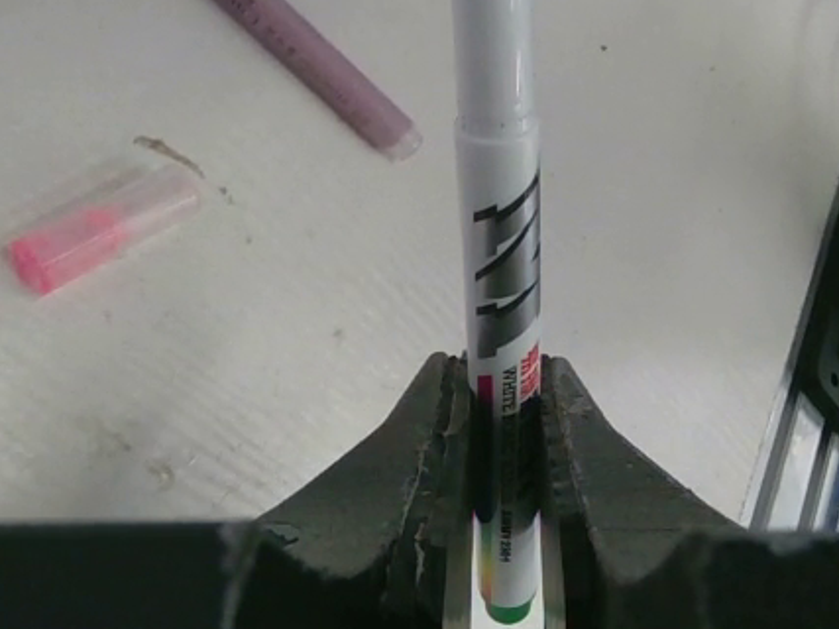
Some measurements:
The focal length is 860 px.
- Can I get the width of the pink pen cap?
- 1.3 cm or so.
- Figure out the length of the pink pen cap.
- Somewhere around 4.3 cm.
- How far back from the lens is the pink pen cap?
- I'd estimate 18.6 cm.
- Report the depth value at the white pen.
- Around 9.9 cm.
